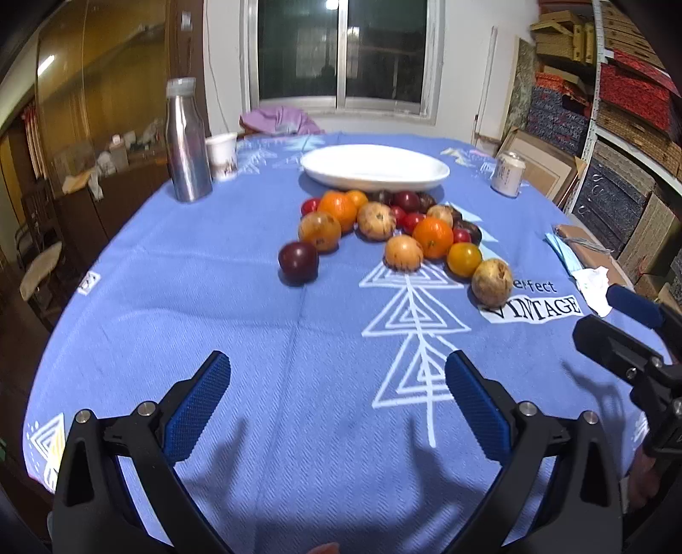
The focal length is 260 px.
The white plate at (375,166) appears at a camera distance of 19 inches.
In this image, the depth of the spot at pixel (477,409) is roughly 3 inches.
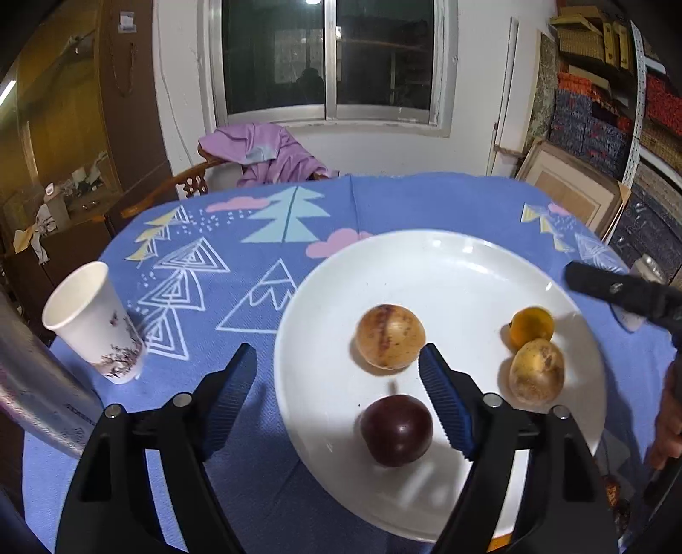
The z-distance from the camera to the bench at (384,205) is 14 inches.
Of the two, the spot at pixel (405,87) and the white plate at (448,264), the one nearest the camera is the white plate at (448,264).
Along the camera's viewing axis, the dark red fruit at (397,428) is 4 inches out.
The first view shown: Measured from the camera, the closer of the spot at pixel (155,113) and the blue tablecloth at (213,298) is the blue tablecloth at (213,298).
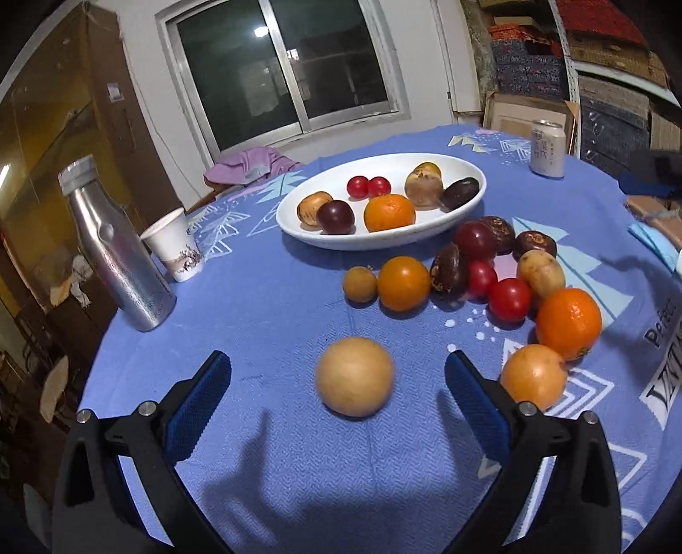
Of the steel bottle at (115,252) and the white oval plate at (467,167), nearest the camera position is the steel bottle.
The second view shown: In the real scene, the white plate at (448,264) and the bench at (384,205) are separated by 6 inches, point to point.
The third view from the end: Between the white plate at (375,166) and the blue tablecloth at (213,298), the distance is 16 inches.
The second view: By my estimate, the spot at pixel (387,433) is 4 inches from the camera.
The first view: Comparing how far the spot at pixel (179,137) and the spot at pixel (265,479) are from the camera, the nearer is the spot at pixel (265,479).
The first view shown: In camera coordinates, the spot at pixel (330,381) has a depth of 7 inches.
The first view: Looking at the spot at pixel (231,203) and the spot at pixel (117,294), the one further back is the spot at pixel (231,203).
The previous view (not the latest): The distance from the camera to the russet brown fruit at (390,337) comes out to 6 inches.
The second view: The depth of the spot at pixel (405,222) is 12 inches.
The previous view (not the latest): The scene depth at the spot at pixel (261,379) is 7 inches.
